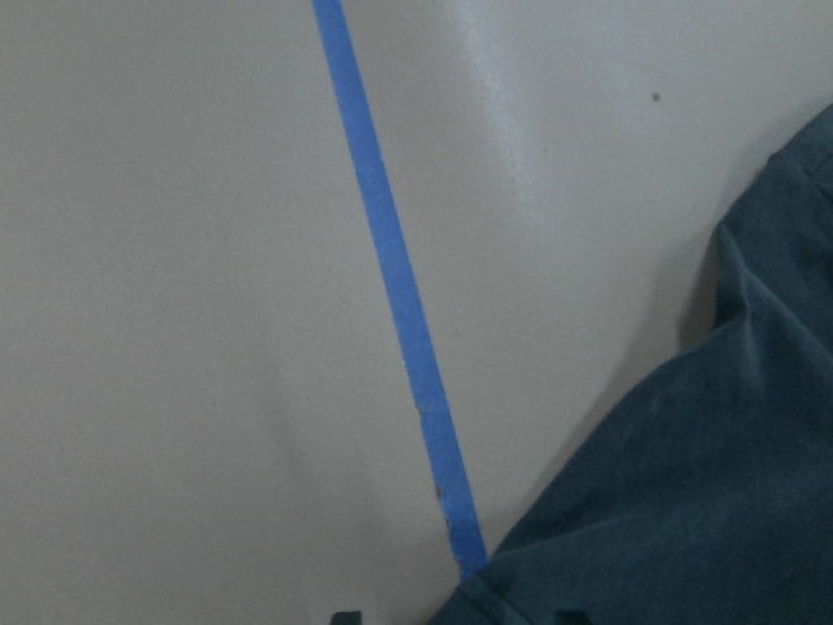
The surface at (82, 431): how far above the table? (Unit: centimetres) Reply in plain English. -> Its height is 0.0 cm.
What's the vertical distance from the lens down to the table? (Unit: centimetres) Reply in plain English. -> It's 18.0 cm up.
